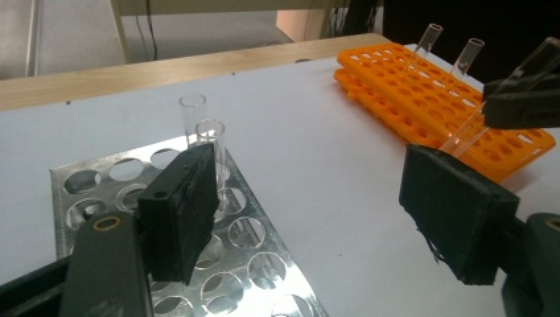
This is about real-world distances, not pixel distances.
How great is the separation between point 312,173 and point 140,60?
4.927ft

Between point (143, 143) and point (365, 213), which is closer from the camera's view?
point (365, 213)

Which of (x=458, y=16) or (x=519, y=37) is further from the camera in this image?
(x=458, y=16)

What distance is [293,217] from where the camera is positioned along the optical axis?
0.828 feet

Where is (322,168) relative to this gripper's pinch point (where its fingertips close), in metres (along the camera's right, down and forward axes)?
(0.035, 0.008, 0.188)

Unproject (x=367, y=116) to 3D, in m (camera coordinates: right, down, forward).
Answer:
(0.115, -0.054, 0.374)

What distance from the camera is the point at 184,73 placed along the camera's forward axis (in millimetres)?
427

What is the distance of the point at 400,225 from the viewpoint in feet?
0.860

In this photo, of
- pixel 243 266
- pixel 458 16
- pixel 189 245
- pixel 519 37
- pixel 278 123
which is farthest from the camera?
pixel 458 16

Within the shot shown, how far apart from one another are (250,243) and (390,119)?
0.858ft

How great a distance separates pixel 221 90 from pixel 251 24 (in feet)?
6.889

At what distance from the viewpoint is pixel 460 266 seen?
0.243 ft

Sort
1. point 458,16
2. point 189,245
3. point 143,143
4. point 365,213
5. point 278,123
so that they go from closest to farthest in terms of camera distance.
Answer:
point 189,245, point 365,213, point 143,143, point 278,123, point 458,16

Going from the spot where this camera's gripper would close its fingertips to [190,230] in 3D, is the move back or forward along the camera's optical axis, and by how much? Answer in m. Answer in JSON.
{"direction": "back", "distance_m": 0.036}

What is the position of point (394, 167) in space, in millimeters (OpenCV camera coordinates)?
(126, 9, 315)

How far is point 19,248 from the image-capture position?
0.202 metres

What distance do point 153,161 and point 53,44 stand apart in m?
2.073

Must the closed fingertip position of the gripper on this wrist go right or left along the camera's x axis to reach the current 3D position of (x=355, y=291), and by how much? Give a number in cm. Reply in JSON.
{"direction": "right", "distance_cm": 4.7}

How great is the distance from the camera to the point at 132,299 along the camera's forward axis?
1.81 inches

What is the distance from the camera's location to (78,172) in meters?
0.167

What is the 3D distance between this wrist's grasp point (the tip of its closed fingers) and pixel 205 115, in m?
0.087

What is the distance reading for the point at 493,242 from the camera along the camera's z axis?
69 millimetres

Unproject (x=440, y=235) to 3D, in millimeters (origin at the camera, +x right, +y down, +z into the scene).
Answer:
(46, 22, 81)

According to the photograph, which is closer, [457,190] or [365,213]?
[457,190]

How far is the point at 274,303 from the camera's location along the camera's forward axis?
0.432ft

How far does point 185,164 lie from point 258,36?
2.207m

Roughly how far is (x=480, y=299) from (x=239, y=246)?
7.99 inches
